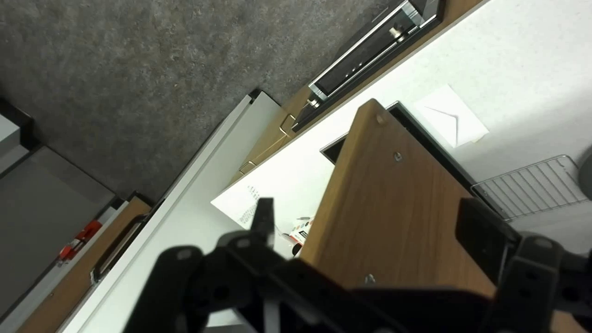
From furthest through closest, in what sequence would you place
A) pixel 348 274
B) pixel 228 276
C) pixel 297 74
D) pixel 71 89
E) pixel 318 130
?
pixel 71 89 > pixel 297 74 > pixel 318 130 > pixel 348 274 > pixel 228 276

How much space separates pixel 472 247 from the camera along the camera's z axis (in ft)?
0.478

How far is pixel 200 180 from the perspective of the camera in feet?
5.492

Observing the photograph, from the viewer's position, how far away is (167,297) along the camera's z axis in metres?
0.089

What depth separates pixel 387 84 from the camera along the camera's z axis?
2.675 ft

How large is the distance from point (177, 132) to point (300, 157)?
6.626ft

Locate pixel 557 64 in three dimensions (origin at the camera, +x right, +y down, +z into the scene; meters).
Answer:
(0.502, -0.198, 0.656)

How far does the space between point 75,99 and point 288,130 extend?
269.8 centimetres

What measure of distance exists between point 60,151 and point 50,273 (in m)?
1.351

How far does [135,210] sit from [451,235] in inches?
163.85

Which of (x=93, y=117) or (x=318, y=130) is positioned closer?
(x=318, y=130)

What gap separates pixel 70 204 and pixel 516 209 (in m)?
4.452

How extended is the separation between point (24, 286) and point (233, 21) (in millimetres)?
3552

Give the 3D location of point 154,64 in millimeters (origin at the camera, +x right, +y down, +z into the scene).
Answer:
(-1011, -732, 2408)

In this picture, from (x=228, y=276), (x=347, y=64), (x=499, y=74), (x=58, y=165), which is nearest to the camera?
(x=228, y=276)

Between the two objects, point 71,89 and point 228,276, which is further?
point 71,89

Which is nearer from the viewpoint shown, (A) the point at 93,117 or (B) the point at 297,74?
(B) the point at 297,74

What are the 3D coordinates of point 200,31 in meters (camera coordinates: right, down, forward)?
(-0.592, -0.830, 2.077)

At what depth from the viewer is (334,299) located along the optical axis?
8.3cm

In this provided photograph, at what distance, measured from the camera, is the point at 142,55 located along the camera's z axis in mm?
2397

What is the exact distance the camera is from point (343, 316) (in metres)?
0.076

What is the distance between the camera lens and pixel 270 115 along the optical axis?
2.123m

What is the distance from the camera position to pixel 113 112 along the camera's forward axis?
3.004 m
